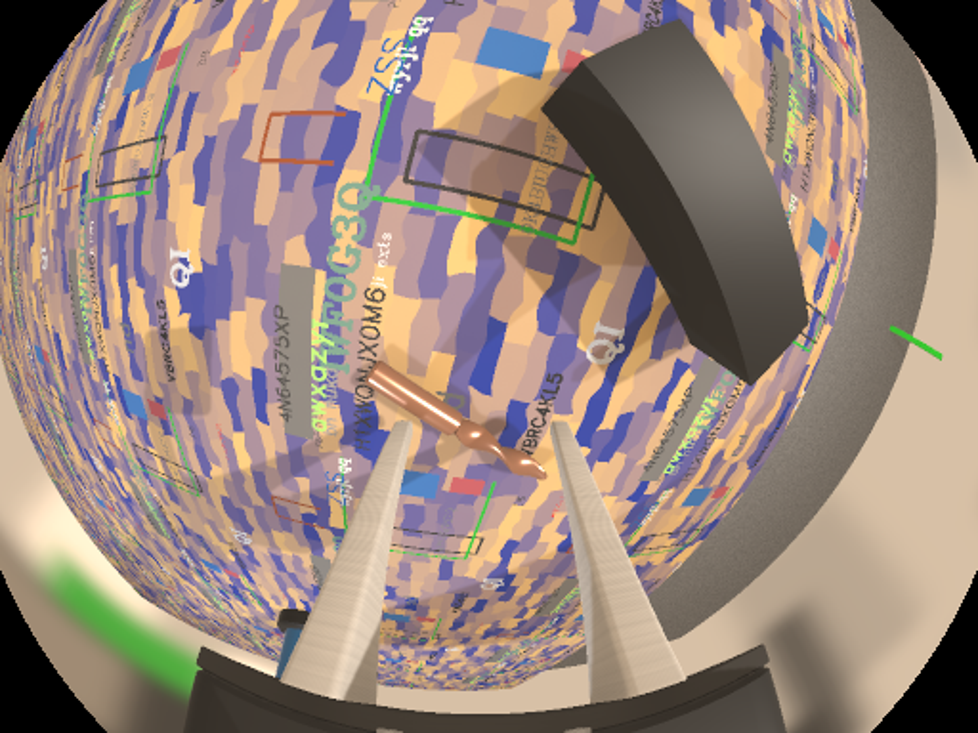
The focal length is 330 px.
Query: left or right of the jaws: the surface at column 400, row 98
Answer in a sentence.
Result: That's left.
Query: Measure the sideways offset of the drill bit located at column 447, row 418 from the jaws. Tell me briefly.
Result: Should be 1.4cm to the left.
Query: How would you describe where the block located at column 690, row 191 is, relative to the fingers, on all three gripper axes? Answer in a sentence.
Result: The fingertips need to go 5.7cm to the right, 9.1cm up and 1.4cm back.
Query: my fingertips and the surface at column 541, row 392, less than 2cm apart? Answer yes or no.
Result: no
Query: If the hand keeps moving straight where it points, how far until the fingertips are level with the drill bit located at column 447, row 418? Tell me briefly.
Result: Approximately 0.6cm.
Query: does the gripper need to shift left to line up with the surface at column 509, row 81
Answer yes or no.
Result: no
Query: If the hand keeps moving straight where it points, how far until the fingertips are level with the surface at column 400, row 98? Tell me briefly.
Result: Something like 2.7cm.
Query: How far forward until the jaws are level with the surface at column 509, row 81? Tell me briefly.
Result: 3.1cm along the approach axis.
